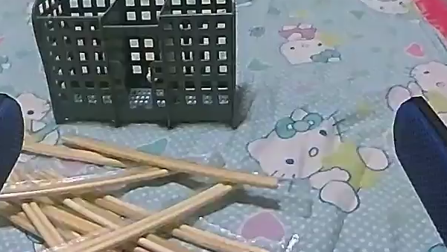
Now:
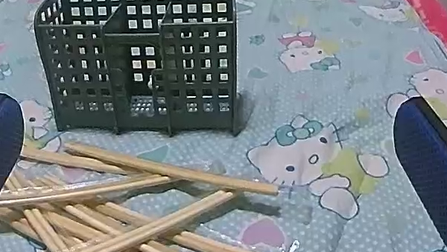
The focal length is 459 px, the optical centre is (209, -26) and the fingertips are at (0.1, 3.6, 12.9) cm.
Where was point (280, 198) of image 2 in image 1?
[280, 191]
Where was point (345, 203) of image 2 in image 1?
[345, 197]
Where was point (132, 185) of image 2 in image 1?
[131, 178]
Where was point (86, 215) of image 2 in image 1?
[84, 208]
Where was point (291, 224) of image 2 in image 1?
[291, 218]
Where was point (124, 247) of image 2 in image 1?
[122, 240]
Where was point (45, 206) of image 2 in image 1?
[43, 200]
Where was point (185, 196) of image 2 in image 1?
[184, 189]
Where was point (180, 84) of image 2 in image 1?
[179, 76]
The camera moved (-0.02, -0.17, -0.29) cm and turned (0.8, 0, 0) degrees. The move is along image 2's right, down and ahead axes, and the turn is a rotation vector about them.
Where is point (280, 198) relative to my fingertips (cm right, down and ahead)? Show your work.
Same point in image 1: (280, 191)
Lens distortion: too large to triangulate
Depth: about 30.4 cm
Right of the camera: about 5.2 cm
Down from the camera: about 16.3 cm
Offset = (right, down, depth) - fingertips = (5.2, 16.3, 30.4) - (0.1, 3.6, 12.9) = (5.1, 12.7, 17.5) cm
Would the fingertips close on that exact spot? no
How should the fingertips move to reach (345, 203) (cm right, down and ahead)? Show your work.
Same point in image 1: (345, 197)
Lens distortion: too large to triangulate
Depth: about 28.9 cm
Right of the camera: about 9.8 cm
Down from the camera: about 16.4 cm
Offset = (right, down, depth) - fingertips = (9.8, 16.4, 28.9) - (0.1, 3.6, 12.9) = (9.7, 12.8, 16.0) cm
Would the fingertips close on that exact spot? no
